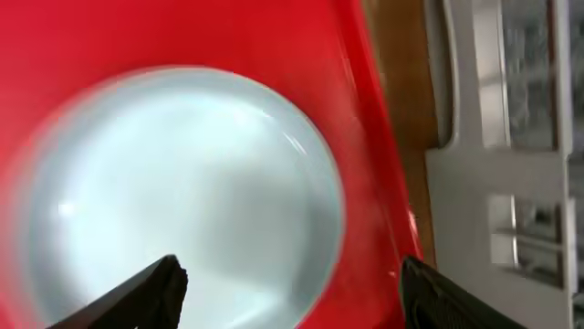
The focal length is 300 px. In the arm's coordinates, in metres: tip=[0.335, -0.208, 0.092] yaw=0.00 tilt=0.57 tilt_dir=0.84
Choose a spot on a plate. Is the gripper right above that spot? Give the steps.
Plate: pixel (182, 192)
Where the gripper would land: (228, 210)
Error right in the picture ≈ -0.027 m
Error up in the picture ≈ 0.013 m
Picture right, in the arm's axes = (cos(yaw), sin(yaw)) = (cos(0.00), sin(0.00)) = (1.000, 0.000)
Picture up, in the arm's axes = (-sin(yaw), cos(yaw)) = (0.000, 1.000)
Move = error right × picture right + error up × picture up = -0.027 × (1.000, 0.000) + 0.013 × (0.000, 1.000) = (-0.027, 0.013) m
Goal = tip + move = (0.335, -0.208) + (-0.027, 0.013) = (0.308, -0.195) m
Distance to move = √((-0.027)² + 0.013²) = 0.030 m
Lined up (within 0.02 m)? 0.030 ≥ 0.02, so no
